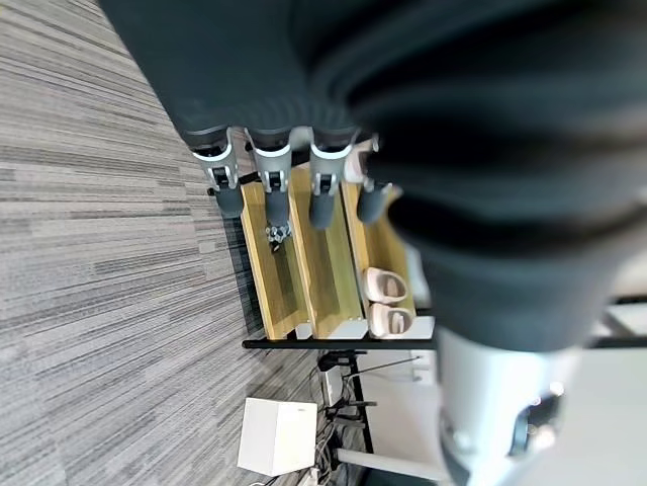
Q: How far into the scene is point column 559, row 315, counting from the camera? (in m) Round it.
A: about 0.07 meters
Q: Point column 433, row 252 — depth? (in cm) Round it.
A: about 7 centimeters
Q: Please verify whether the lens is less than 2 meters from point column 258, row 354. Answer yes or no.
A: yes
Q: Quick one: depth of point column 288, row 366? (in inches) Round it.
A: about 53 inches
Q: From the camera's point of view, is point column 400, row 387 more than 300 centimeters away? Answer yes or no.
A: no
